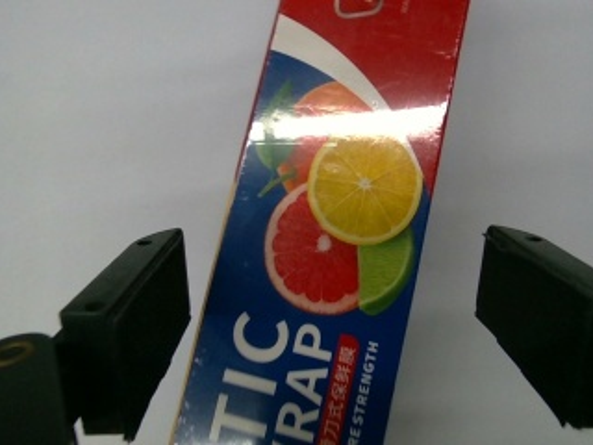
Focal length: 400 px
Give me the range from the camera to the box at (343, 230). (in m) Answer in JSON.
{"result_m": 0.103}
